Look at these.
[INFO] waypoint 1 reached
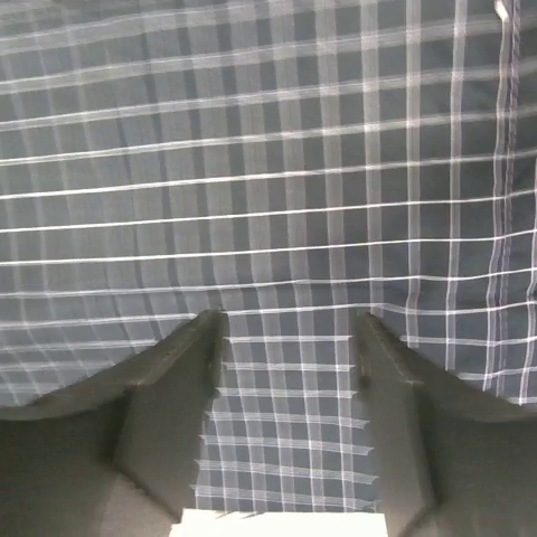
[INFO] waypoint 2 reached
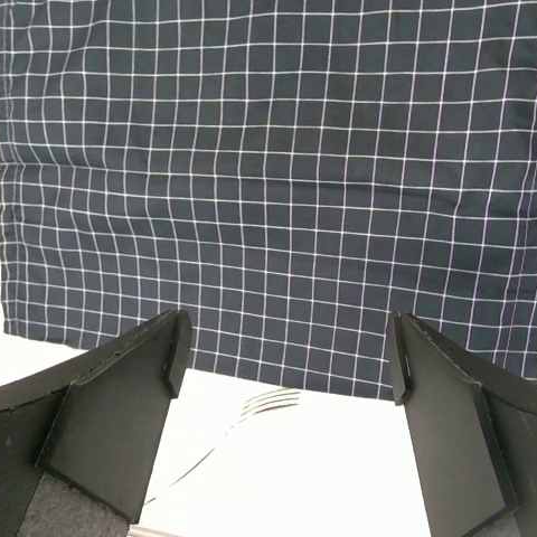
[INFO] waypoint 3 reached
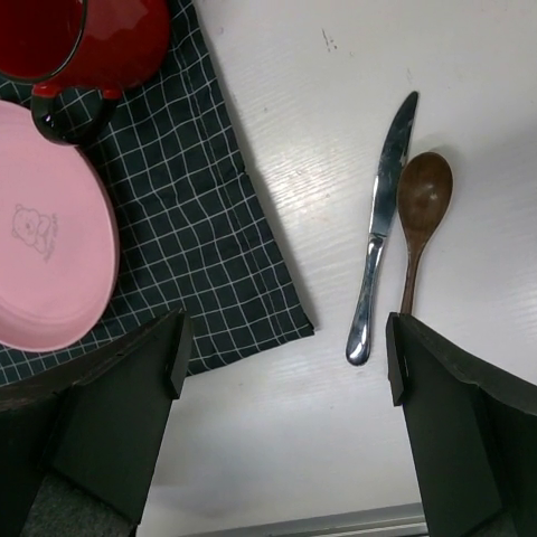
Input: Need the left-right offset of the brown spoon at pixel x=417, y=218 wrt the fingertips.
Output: Approximately 7.5 centimeters to the right.
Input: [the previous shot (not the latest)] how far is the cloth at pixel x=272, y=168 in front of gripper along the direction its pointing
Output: About 15.1 centimeters, forward only.
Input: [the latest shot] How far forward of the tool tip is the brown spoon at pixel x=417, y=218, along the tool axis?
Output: 11.6 centimeters ahead.
